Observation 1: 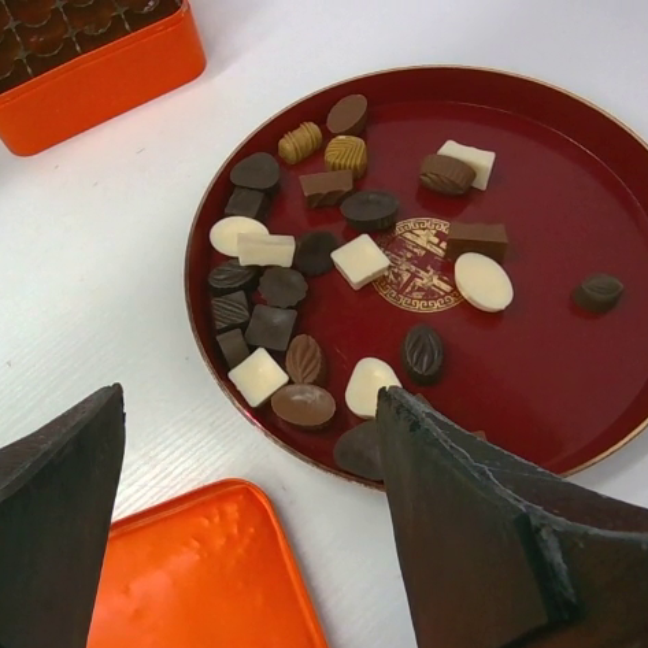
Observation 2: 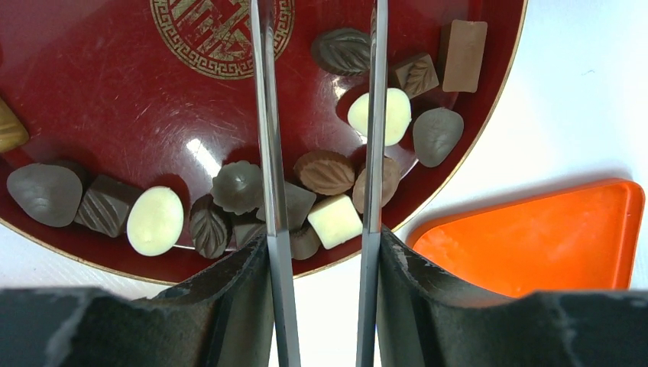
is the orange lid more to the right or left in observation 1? left
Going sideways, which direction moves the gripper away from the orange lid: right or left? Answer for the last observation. left
